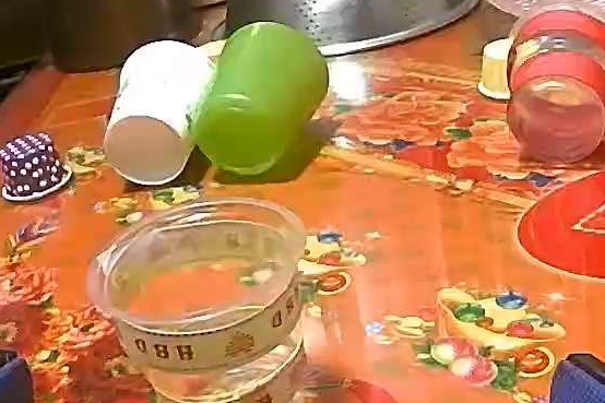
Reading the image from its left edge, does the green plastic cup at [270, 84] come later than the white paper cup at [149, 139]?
yes
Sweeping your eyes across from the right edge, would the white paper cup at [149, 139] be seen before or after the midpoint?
after
